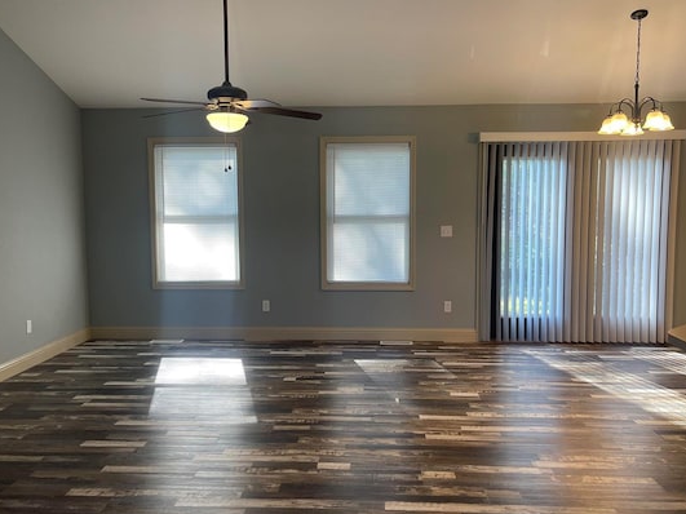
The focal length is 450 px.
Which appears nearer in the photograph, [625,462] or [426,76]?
[625,462]

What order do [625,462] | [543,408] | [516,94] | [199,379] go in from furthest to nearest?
[516,94]
[199,379]
[543,408]
[625,462]

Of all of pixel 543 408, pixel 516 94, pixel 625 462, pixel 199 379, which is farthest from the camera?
pixel 516 94

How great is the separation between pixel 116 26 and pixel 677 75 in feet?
17.4

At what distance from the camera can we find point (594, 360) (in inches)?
175

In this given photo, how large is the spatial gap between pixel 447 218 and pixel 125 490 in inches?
156

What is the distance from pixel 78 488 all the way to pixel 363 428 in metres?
1.64

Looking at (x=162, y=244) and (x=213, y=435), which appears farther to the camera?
(x=162, y=244)

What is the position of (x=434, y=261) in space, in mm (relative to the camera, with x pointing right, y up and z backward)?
(1047, -52, -5135)

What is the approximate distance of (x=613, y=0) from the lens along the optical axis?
3.52m

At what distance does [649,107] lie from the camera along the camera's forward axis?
4894mm

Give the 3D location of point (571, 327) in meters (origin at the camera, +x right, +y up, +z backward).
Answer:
(2.56, -0.79, -5.04)

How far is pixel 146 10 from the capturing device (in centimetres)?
373

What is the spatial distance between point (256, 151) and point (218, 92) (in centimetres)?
233

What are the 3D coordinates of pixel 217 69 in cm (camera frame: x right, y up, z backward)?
(-124, 187, -448)

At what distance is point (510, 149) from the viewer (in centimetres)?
496

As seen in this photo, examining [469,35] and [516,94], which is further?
[516,94]

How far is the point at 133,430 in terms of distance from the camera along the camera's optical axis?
9.69ft

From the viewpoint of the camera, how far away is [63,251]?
483 cm

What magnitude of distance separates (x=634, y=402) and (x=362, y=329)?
8.91 ft

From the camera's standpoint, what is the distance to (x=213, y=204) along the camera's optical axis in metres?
5.22

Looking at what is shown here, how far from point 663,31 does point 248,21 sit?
353cm

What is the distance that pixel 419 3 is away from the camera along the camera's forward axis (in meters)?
3.60
